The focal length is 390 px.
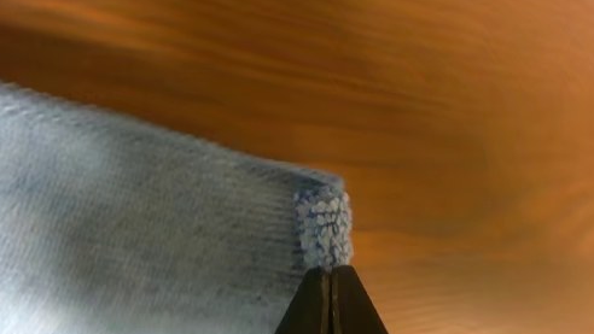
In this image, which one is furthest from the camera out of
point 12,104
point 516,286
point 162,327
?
point 516,286

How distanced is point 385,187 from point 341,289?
0.378 feet

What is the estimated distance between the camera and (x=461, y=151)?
8.41 inches

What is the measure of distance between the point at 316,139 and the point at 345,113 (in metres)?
0.020

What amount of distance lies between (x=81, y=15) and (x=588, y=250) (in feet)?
1.102

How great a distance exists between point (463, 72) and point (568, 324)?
19.1 centimetres

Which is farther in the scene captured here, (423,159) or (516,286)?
(516,286)

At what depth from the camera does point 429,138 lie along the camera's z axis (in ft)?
0.665

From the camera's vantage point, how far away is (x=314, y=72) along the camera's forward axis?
172 millimetres

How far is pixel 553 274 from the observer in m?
0.251

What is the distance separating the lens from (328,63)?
6.89 inches

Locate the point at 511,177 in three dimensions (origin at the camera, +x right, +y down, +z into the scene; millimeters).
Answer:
(133, 7, 233)

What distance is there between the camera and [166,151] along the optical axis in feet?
0.434

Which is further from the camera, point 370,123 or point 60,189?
point 370,123

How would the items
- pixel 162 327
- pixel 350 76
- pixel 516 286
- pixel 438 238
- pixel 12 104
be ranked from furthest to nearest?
pixel 516 286
pixel 438 238
pixel 350 76
pixel 162 327
pixel 12 104

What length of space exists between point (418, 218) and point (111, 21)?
6.27 inches

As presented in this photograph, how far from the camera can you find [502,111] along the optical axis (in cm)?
23.1

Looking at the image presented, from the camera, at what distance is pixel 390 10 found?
0.633 feet

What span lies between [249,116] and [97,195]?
0.062 m

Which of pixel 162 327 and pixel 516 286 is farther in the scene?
pixel 516 286

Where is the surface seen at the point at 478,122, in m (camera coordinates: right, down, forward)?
(0.107, -0.026, 0.221)

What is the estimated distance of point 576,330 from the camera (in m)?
0.262

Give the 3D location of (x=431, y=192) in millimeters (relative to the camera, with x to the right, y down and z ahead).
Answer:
(71, 13, 203)
